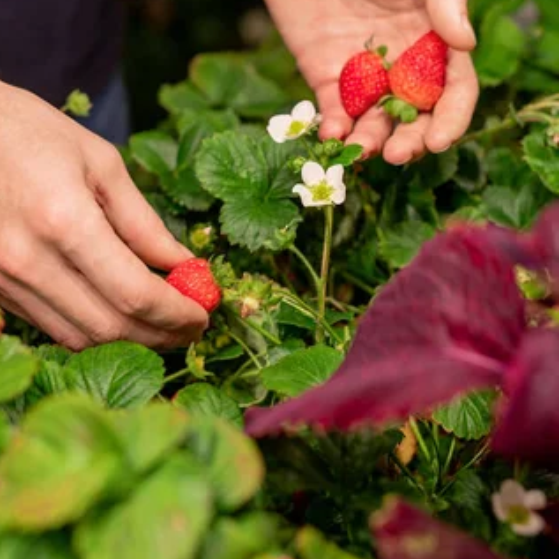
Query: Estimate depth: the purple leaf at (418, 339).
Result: 688 millimeters.
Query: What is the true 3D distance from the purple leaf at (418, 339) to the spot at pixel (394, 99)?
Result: 258 millimeters.
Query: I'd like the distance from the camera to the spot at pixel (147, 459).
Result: 655 millimeters.
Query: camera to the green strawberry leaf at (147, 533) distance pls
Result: 630 millimeters.
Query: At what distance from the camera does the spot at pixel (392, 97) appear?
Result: 929 millimeters.
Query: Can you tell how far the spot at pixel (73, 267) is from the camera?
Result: 824 millimeters.
